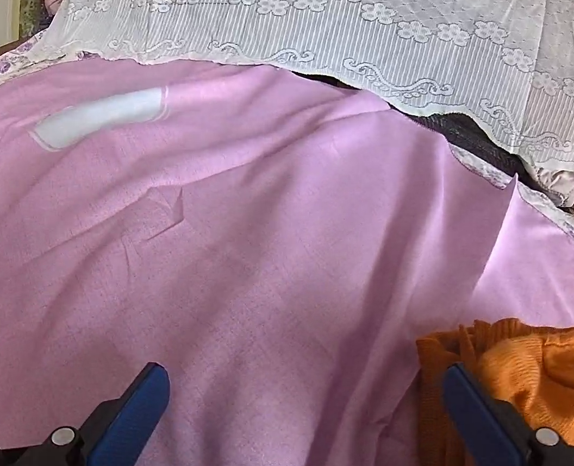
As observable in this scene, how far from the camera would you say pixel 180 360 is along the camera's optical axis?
13.2cm

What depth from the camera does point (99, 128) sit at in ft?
0.856

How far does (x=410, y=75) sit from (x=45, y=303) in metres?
0.546

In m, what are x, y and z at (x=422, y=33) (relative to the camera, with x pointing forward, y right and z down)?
(0.429, 0.204, -0.321)

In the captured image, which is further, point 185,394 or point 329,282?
point 329,282

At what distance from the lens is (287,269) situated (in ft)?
0.603

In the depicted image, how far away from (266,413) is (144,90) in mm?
349

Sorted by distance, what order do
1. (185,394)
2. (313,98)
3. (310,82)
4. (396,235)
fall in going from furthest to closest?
(310,82) > (313,98) > (396,235) > (185,394)

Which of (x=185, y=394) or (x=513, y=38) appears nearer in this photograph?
(x=185, y=394)

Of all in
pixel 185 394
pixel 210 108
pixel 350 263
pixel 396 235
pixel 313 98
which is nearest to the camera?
pixel 185 394

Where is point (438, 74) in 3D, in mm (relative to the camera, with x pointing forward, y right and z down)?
(457, 236, -262)

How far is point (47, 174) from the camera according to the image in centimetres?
20.6

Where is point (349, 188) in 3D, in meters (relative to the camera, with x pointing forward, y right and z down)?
(0.276, 0.052, -0.038)

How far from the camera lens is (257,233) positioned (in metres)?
0.200

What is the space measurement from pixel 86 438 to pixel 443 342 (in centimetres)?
17.3

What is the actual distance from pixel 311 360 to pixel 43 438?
0.422 feet

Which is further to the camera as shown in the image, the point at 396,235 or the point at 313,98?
the point at 313,98

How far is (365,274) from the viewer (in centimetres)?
20.8

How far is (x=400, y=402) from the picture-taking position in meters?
0.147

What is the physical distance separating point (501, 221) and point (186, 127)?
318 mm

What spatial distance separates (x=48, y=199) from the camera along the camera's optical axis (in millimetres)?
189

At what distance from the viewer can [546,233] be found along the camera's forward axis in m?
0.320

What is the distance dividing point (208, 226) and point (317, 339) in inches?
3.93
